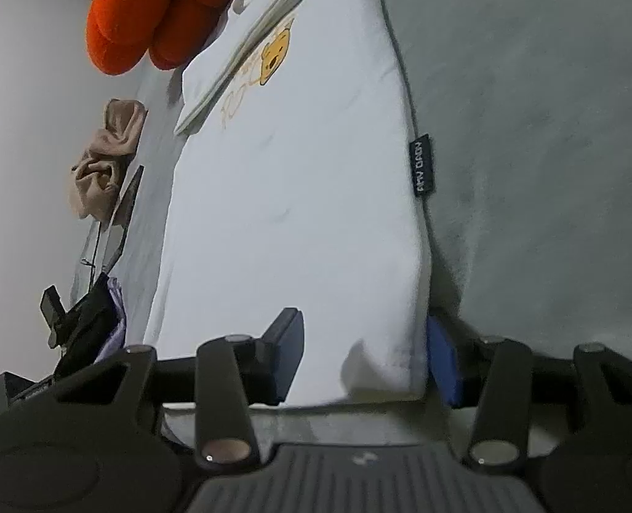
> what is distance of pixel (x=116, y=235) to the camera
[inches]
33.4
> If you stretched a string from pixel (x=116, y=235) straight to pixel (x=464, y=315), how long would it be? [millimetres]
834
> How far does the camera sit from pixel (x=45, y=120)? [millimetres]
1916
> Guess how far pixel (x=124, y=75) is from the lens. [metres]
2.213
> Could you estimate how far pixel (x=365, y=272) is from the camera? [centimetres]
18.7
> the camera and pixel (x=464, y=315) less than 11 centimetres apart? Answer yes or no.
no
